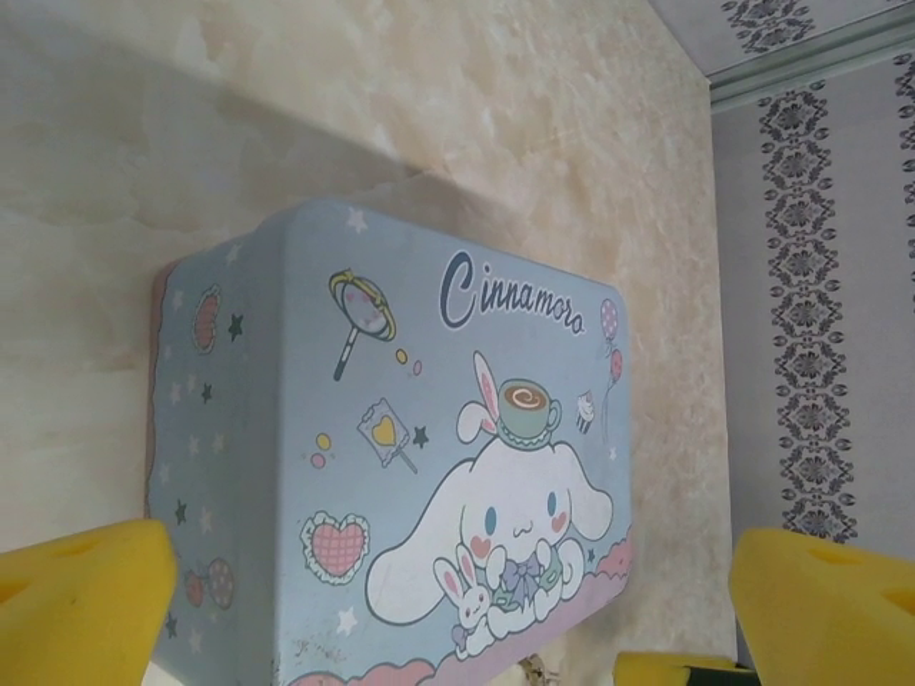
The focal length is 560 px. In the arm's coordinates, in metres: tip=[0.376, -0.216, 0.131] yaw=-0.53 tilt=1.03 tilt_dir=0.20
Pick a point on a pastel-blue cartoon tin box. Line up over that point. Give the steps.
Pastel-blue cartoon tin box: pixel (389, 460)
Going straight down, the gripper lands at: (304, 526)
Offset right in the picture ≈ 0.024 m
Offset up in the picture ≈ 0.013 m
Picture right, in the arm's axes = (cos(yaw), sin(yaw)) = (cos(-0.53), sin(-0.53)) = (0.863, -0.506)
Picture up, in the arm's axes = (-sin(yaw), cos(yaw)) = (0.506, 0.863)
Move = offset right × picture right + offset up × picture up = 0.024 × (0.863, -0.506) + 0.013 × (0.506, 0.863) = (0.027, -0.001) m
New position = tip + move = (0.376, -0.216) + (0.027, -0.001) = (0.403, -0.217) m
Distance to move = √(0.027² + (-0.001)²) = 0.027 m
Already lined up (within 0.02 m)? 0.027 ≥ 0.02, so no
